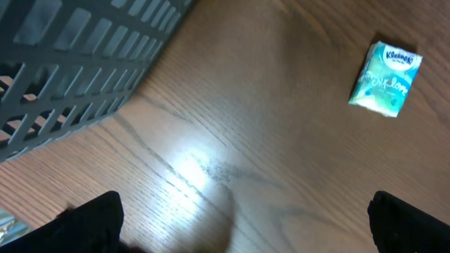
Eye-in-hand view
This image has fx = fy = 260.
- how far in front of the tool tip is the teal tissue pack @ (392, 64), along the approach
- 21 centimetres
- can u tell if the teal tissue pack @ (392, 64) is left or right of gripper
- right
